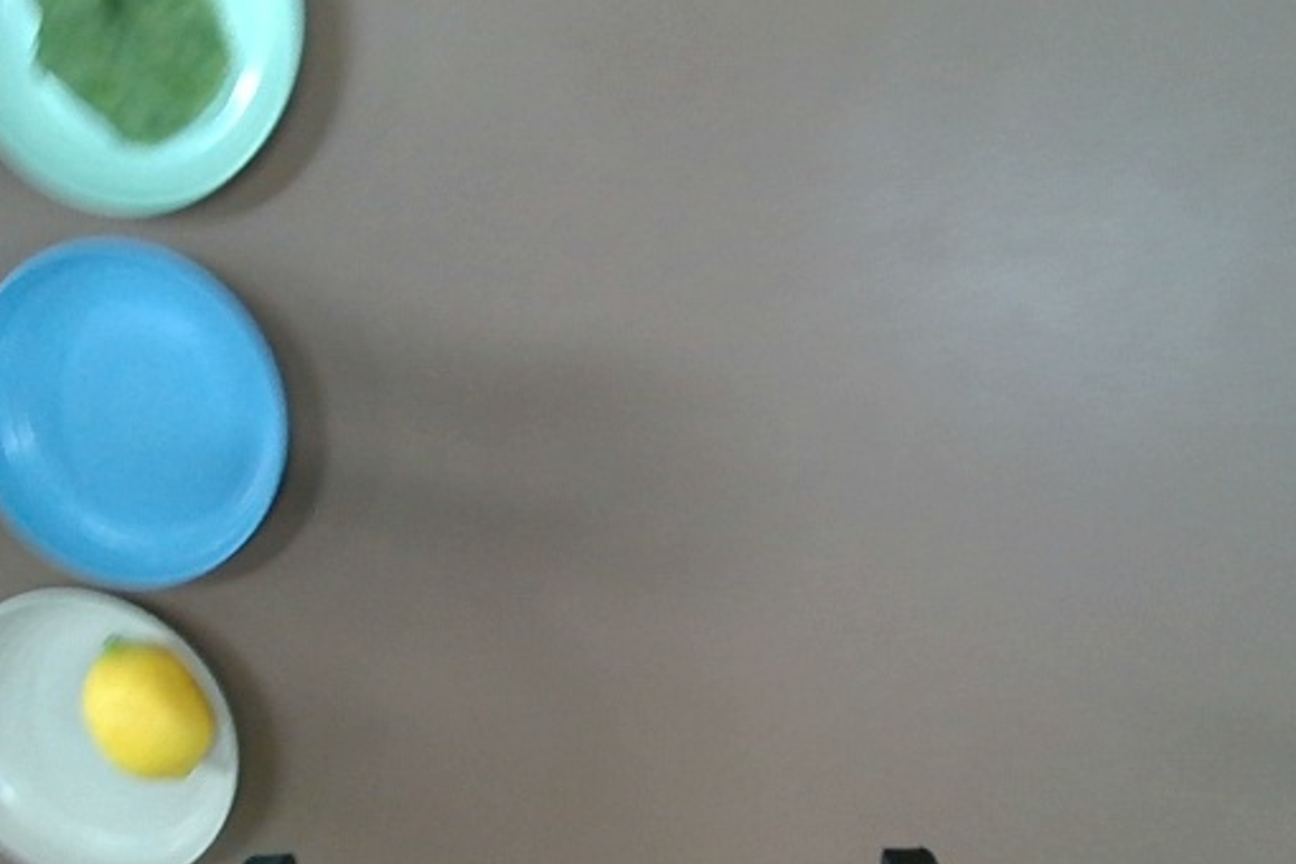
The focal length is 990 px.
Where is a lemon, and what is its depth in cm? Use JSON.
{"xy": [148, 712], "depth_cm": 56.7}
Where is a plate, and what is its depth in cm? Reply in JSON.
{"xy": [120, 382], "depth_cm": 57.7}
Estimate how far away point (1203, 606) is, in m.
0.533
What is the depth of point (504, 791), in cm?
60.8
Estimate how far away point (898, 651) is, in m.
0.560
